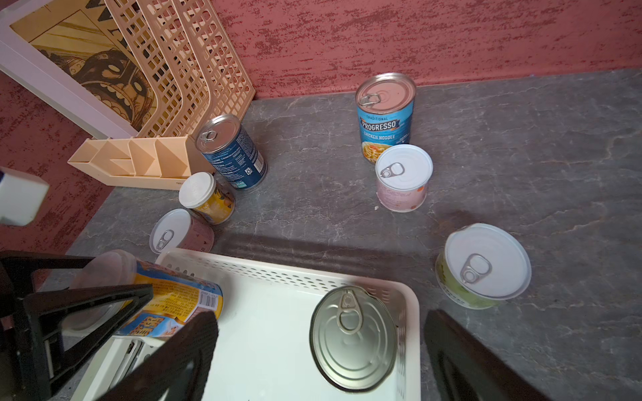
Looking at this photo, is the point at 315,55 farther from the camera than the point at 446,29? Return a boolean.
true
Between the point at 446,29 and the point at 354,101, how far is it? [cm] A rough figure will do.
20
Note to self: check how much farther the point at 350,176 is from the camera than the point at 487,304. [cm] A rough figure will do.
17
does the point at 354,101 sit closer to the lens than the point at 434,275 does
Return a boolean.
false
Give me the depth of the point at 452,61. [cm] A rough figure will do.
45
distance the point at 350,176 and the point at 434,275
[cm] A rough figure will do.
20
